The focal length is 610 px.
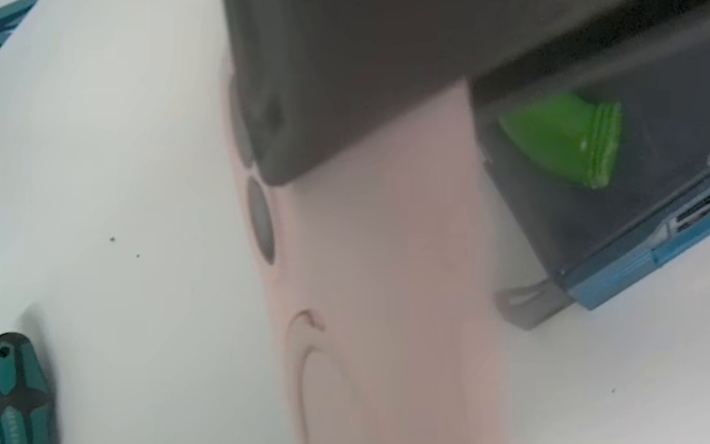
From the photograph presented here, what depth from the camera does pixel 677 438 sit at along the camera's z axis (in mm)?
180

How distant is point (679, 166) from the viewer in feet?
0.526

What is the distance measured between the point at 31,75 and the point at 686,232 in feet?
1.214

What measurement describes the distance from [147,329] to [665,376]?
233 mm

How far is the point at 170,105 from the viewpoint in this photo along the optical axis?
32.8 centimetres

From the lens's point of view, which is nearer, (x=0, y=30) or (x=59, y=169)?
(x=59, y=169)

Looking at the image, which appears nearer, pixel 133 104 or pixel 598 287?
pixel 598 287

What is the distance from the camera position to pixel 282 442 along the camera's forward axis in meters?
0.250

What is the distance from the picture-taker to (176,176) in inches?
12.40

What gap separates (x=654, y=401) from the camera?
0.186 m

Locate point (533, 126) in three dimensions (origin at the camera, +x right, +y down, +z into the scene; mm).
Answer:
(48, -23, 168)

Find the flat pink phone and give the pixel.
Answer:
(394, 412)

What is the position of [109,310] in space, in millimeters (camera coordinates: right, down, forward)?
(-127, 45, 319)

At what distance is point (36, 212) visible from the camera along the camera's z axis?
1.201 ft

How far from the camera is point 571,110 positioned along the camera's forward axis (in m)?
0.160

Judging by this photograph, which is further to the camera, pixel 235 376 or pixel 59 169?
pixel 59 169

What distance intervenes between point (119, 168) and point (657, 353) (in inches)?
10.80

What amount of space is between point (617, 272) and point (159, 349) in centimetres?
21.4
